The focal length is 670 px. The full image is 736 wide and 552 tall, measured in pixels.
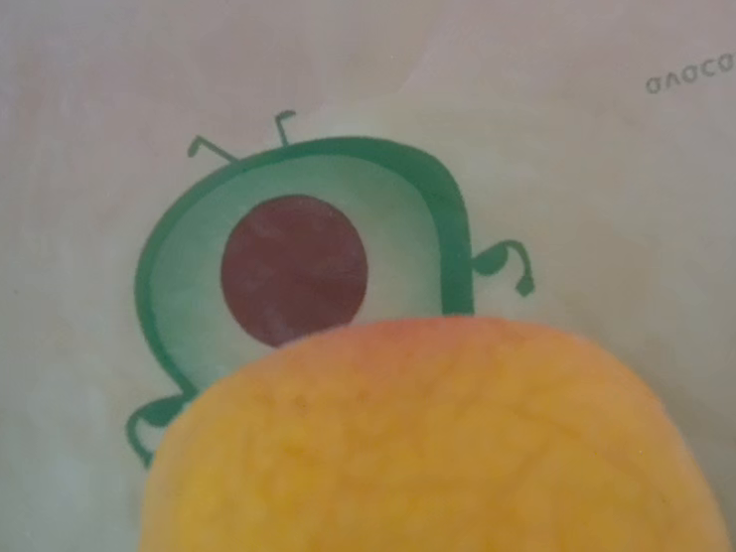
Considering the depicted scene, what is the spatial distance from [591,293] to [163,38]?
92mm

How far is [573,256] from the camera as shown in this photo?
0.385 ft

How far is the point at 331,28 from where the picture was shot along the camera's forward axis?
12.9 cm

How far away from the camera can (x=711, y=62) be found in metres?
0.126

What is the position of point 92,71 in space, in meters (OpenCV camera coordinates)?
(-0.051, -0.036, 0.128)

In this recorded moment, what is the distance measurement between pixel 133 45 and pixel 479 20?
6.7cm

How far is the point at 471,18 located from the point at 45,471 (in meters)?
0.106

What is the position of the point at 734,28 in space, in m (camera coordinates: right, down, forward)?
(0.073, -0.046, 0.128)

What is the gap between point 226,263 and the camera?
117mm

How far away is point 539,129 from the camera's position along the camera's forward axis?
0.123 m

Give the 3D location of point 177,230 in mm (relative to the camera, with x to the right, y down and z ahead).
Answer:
(-33, -8, 119)

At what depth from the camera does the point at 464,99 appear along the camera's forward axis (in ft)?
0.410

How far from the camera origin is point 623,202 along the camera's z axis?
0.120 metres

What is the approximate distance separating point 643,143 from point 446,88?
0.038m

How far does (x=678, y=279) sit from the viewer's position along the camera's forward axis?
0.383 feet

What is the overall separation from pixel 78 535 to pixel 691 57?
135 millimetres

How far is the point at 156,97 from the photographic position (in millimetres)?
126

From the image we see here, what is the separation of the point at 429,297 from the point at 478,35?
0.165ft
